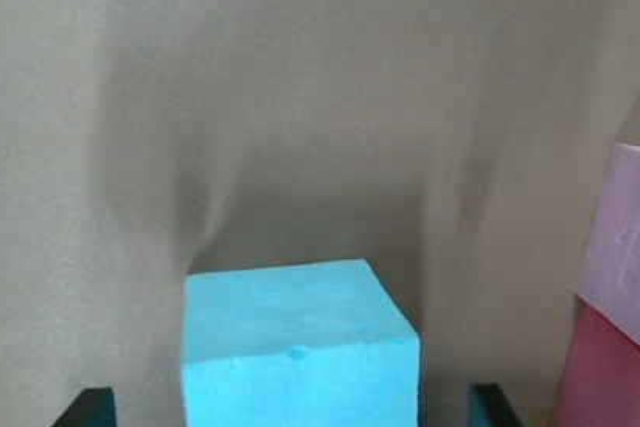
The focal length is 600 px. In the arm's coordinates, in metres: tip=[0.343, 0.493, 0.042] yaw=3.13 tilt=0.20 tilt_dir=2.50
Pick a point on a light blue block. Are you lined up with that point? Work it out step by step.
Light blue block: pixel (300, 398)
Where the gripper would land: (293, 391)
Gap right in the picture: about 0.001 m
Gap up in the picture: about 0.008 m
Picture right, in the arm's axes = (cos(yaw), sin(yaw)) = (cos(3.13), sin(3.13)) = (-1.000, 0.012)
Picture up, in the arm's axes = (-sin(yaw), cos(yaw)) = (-0.012, -1.000)
Move = gap right * picture right + gap up * picture up = 0.001 * (-1.000, 0.012) + 0.008 * (-0.012, -1.000) = (-0.001, -0.008) m
Target = tip + move = (0.343, 0.493) + (-0.001, -0.008) = (0.342, 0.485) m
Distance to move = sqrt((-0.001)^2 + (-0.008)^2) = 0.008 m
Lined up (within 0.02 m)? 0.008 < 0.02, so yes
